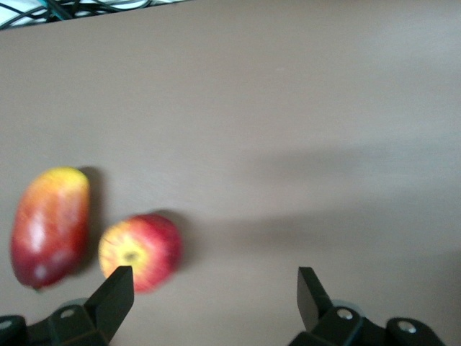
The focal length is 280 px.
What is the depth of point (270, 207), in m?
0.296
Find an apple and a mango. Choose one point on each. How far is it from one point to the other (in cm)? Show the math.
Apple: pixel (140, 251), depth ≈ 24.0 cm
Mango: pixel (50, 225), depth ≈ 25.4 cm
Difference across the image ≈ 9.1 cm
Depth difference = 25.4 - 24.0 = 1.4 cm
Distance = √(difference across the image² + depth difference²) = √(9.1² + 1.4²) = 9.2 cm
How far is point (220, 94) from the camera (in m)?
0.300
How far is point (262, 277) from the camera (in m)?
0.296
